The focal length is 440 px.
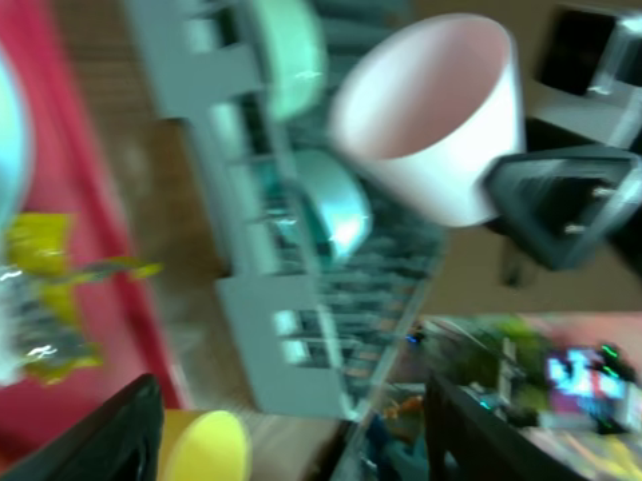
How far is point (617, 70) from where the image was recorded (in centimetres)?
23.0

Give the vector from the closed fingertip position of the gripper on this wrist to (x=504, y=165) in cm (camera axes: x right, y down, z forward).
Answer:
(8.4, -6.6, 9.2)

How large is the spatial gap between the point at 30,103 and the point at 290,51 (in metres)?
0.179

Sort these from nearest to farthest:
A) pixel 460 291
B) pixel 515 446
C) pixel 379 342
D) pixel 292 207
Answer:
pixel 515 446 < pixel 292 207 < pixel 379 342 < pixel 460 291

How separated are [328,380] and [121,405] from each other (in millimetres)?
347

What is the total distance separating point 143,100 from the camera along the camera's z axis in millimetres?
349

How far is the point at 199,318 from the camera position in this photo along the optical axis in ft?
1.262

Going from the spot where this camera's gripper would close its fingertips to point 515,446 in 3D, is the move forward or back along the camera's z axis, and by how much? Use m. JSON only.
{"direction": "back", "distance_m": 0.030}

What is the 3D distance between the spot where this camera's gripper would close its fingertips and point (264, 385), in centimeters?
36.1

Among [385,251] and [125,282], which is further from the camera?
[385,251]

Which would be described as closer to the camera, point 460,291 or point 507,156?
point 507,156

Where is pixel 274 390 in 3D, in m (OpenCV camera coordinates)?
(-0.047, 0.151, 0.432)

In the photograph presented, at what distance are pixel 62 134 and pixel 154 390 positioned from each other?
25.5 centimetres

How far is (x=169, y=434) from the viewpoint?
256 millimetres

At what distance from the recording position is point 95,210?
293mm

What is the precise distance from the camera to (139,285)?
0.312m

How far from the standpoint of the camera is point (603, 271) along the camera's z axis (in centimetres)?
78.9

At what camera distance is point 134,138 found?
0.338 meters

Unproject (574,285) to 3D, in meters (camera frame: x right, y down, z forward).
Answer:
(0.466, 0.083, 0.822)

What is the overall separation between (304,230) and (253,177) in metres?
0.062

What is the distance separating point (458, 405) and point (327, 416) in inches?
14.73

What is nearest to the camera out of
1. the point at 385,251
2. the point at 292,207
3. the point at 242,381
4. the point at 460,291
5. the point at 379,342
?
the point at 292,207

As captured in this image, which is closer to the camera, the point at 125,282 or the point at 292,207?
the point at 125,282

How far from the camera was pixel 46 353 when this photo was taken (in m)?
0.229

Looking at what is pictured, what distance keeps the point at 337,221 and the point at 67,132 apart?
20.5 cm

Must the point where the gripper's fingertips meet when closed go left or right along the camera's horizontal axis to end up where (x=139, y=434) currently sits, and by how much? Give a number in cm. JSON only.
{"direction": "left", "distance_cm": 2.8}

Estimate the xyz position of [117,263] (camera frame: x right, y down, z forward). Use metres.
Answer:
(-0.117, 0.013, 0.241)
